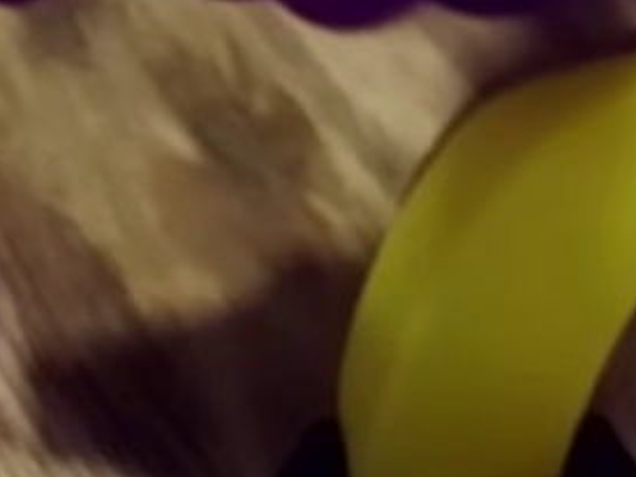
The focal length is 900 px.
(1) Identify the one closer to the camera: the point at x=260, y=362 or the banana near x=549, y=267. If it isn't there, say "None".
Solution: the banana near x=549, y=267
